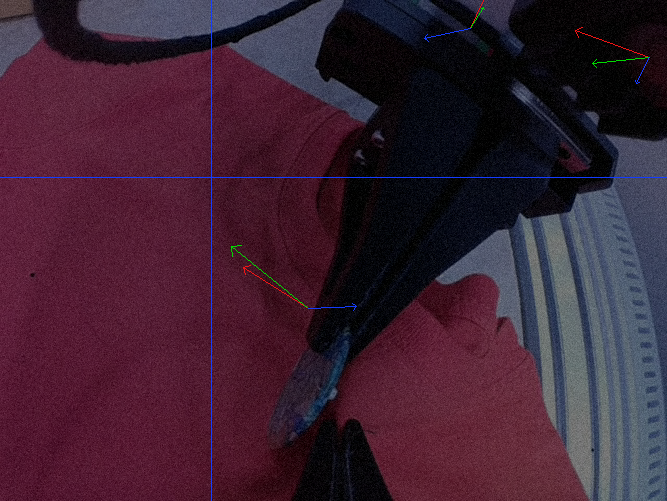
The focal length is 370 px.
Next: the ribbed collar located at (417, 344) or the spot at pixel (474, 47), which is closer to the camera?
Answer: spot at pixel (474, 47)
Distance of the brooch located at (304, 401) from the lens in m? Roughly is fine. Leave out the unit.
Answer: 0.09
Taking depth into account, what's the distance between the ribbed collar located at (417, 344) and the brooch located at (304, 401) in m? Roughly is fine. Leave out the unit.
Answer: 0.05
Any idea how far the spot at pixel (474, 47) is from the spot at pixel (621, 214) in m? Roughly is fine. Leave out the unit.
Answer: 0.26
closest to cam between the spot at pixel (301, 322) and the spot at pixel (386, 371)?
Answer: spot at pixel (386, 371)
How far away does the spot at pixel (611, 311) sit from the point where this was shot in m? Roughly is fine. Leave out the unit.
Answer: 0.20
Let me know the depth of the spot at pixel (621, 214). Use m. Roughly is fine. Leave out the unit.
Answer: 0.25
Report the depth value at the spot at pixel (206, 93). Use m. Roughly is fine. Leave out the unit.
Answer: 0.21
